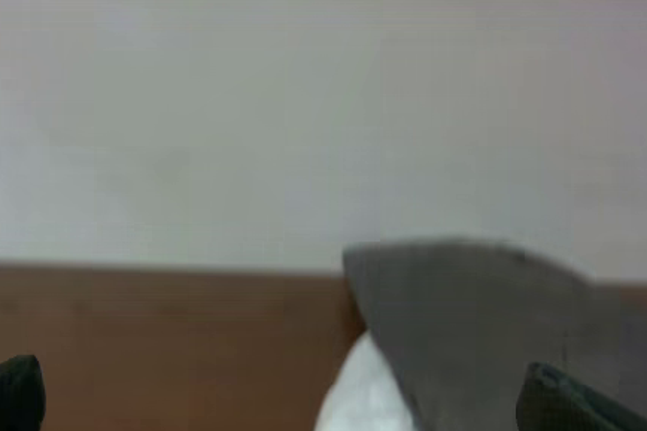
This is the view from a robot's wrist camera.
How much does the wrist need to advance for the fingertips to be even with the grey fabric @ (474,310) in mm? Digits only.
284
How far sideways must you move the gripper to be aligned with the grey fabric @ (474,310) in mm? Digits only. Count right as positive.
+169
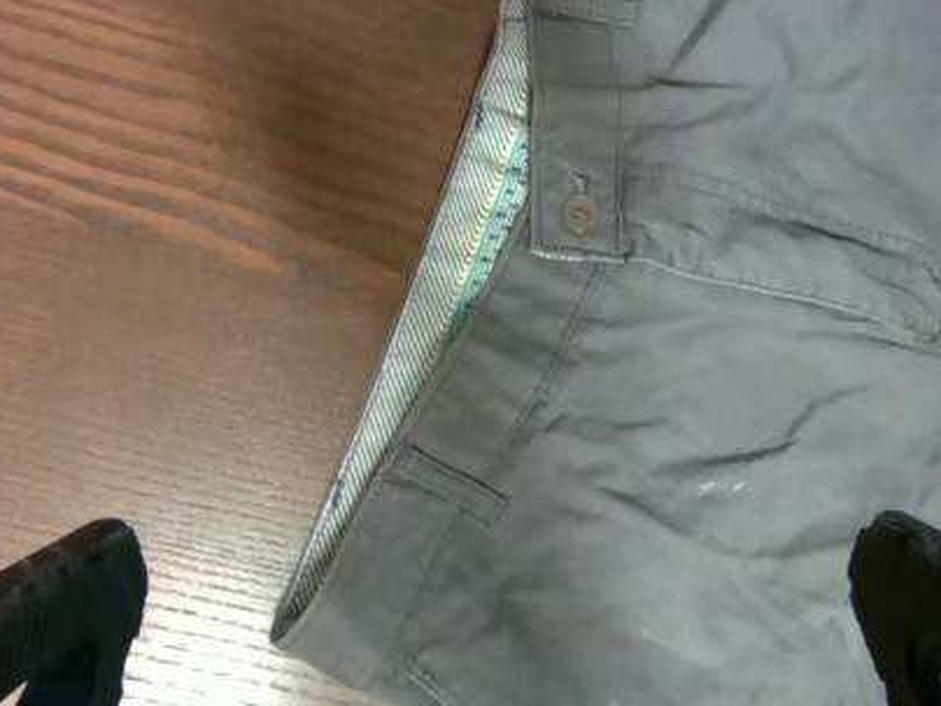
How much does the wrist need to advance for the fingertips to be even with the grey cloth @ (874,301) in mm? Digits only.
218
How far sideways must you move the gripper to be aligned with the grey cloth @ (874,301) in mm? Digits only. Positive means right.
+161
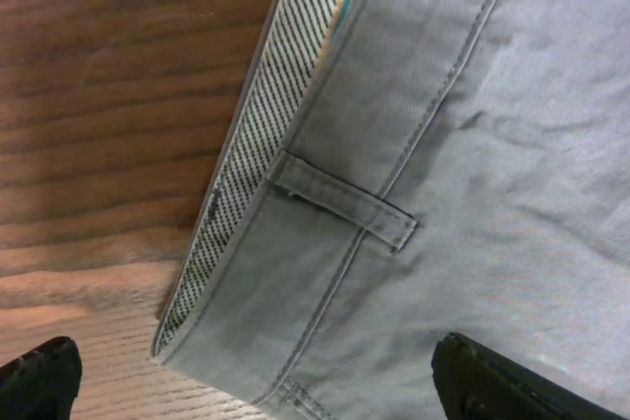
How much does the wrist need to advance for the fingertips to be even with the grey cloth @ (440,220) in mm? Digits only.
57
How far sideways must you move the gripper to be aligned with the grey cloth @ (440,220) in mm? Digits only. Use signs: + is right.
+68
